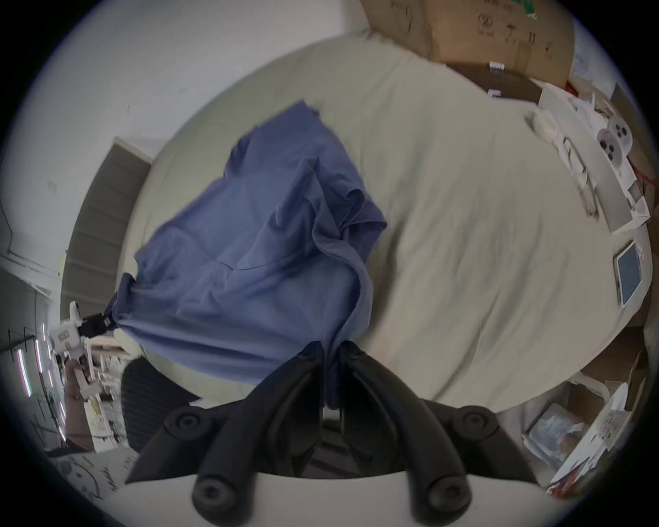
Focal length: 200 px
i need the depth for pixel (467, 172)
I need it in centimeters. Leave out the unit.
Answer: 17.0
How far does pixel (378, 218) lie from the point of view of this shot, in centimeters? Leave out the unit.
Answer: 18.6
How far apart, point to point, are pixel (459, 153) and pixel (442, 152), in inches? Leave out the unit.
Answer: 0.9
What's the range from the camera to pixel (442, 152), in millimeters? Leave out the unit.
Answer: 185
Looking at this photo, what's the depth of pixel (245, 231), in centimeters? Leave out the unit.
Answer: 24.7
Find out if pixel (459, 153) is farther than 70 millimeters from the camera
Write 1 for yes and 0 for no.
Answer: 1
